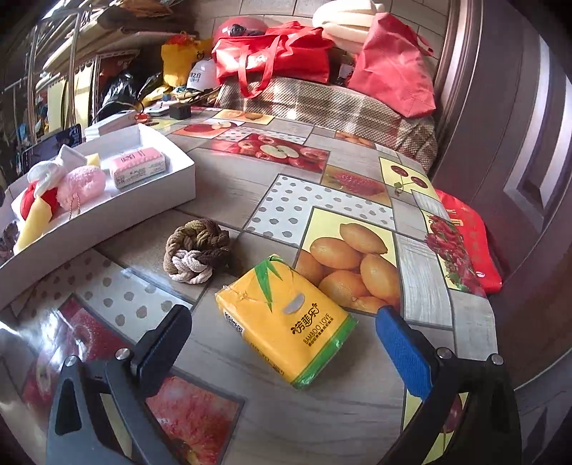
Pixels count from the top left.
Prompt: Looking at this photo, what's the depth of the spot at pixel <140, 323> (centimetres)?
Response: 12.1 cm

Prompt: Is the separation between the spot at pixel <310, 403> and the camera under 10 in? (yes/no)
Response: Yes

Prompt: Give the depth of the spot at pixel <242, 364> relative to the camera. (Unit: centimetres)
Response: 11.8 cm

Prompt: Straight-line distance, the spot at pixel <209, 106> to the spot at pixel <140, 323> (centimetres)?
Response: 88.6 cm

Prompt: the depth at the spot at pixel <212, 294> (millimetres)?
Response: 151 mm

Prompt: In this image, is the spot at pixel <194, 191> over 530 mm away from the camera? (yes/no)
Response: No

